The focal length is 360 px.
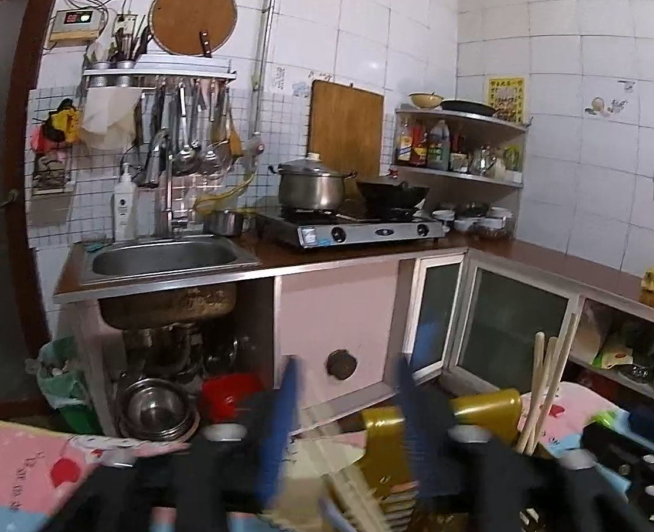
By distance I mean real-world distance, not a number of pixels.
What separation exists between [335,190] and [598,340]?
3.839 ft

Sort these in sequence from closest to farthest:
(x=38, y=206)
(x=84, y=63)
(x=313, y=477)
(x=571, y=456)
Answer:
(x=571, y=456) < (x=313, y=477) < (x=84, y=63) < (x=38, y=206)

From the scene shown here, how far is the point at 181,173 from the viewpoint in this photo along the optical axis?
1.218m

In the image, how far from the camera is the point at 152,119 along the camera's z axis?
3.749 ft

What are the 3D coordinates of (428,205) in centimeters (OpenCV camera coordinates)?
(59.7, -36.0, 206.3)

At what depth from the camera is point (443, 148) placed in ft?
5.853

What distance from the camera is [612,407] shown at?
36.0 cm

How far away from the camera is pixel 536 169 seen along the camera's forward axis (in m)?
1.686

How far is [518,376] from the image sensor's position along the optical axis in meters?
1.336

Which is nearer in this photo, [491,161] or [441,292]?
[441,292]

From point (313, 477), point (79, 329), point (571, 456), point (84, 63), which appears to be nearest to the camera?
point (571, 456)

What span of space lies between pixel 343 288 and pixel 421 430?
1.153 metres

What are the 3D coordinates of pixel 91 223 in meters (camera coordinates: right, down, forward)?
(-0.890, -0.167, 1.154)

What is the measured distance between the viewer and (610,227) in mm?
1373

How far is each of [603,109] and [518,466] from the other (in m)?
1.994

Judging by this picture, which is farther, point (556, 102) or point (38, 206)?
point (556, 102)

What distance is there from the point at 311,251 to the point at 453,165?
1077mm

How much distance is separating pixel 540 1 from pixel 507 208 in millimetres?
1323

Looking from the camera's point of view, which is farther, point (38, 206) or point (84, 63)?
point (38, 206)

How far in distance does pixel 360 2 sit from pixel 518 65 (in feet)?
3.170

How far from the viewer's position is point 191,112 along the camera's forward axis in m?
1.198

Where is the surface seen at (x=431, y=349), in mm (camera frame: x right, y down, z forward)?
(468, 378, 1560)

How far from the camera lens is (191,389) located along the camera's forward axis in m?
1.185
